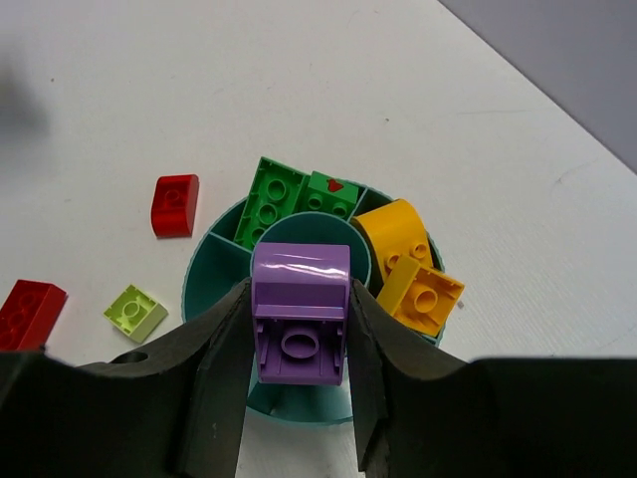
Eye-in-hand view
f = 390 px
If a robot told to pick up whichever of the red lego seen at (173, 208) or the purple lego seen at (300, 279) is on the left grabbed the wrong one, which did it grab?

The purple lego

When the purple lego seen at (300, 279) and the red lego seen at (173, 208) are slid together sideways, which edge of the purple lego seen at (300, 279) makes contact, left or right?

Left

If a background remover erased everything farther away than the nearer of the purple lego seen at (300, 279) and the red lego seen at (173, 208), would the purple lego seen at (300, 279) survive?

Yes

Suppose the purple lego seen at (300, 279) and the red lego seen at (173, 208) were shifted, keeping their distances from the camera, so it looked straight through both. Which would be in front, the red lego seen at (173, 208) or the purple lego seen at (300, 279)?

The purple lego

